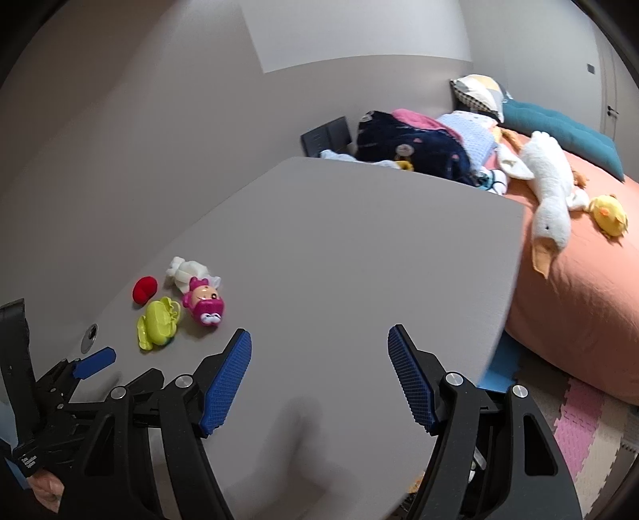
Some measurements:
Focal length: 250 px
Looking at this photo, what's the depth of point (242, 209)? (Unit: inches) around 16.4 in
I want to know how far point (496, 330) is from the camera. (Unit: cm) around 16.6 cm
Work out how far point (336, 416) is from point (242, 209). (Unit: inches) around 14.6 in
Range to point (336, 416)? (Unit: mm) around 160 mm
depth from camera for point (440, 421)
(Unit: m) around 0.060 m
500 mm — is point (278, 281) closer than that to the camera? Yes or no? yes
